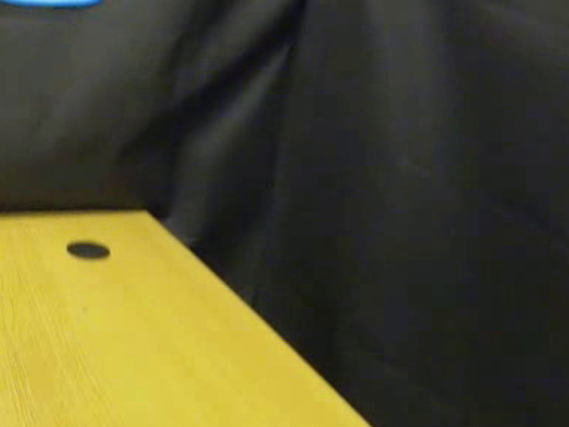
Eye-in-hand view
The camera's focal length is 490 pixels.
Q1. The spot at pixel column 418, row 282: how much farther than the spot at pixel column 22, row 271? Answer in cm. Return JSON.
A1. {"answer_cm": 21.7}

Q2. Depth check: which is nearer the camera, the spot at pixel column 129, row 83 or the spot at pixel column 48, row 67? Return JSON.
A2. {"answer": "spot at pixel column 48, row 67"}

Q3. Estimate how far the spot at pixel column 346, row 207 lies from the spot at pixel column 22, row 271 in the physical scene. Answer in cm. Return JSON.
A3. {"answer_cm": 50.7}

